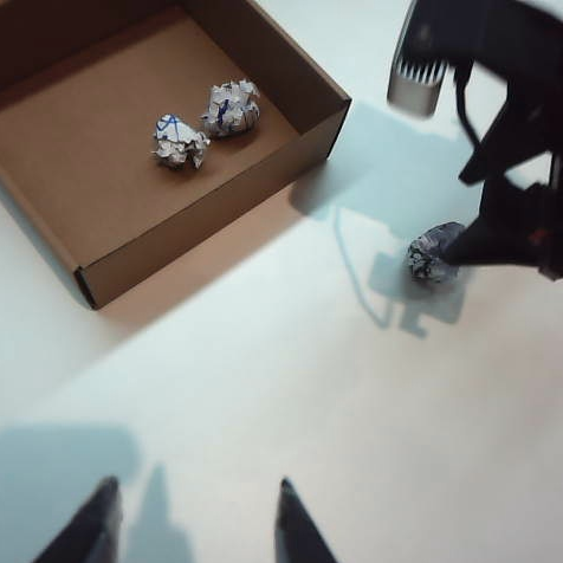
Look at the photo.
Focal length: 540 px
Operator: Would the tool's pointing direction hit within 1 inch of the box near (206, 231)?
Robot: No
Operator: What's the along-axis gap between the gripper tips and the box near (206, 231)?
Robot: 10.3 inches
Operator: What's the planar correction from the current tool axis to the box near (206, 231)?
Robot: Left by 0.9 inches / down by 2.4 inches
